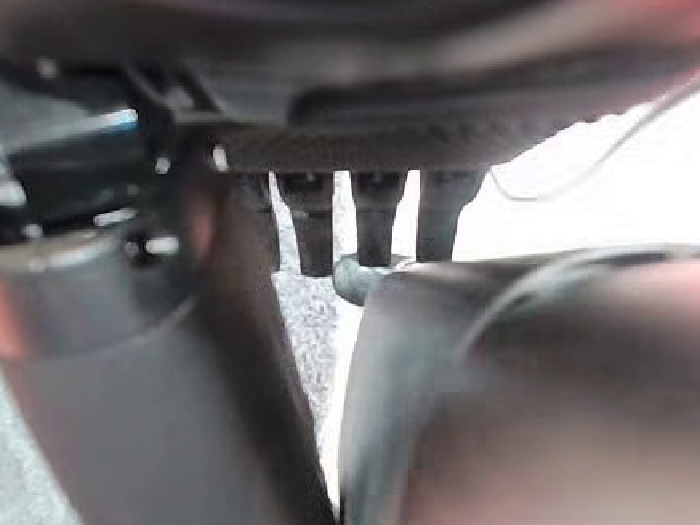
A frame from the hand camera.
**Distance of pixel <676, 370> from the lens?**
~63 millimetres.

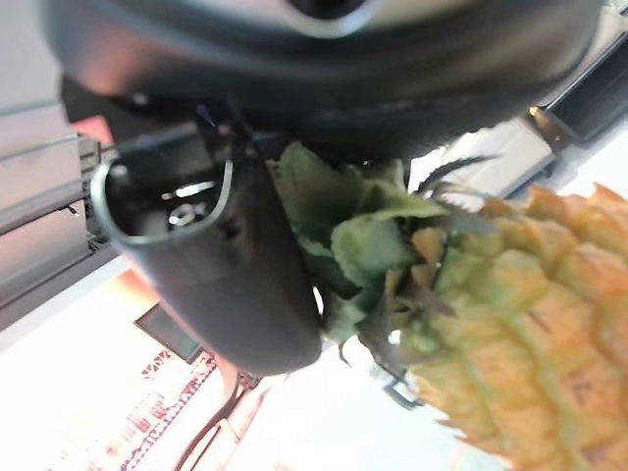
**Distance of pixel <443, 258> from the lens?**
~86 millimetres.

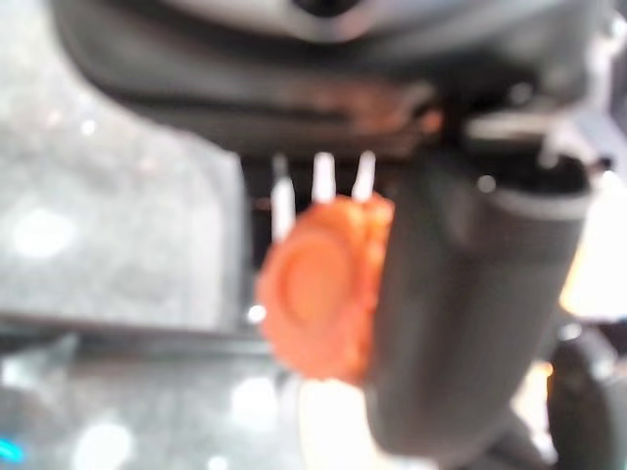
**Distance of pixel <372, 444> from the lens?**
~79 millimetres.

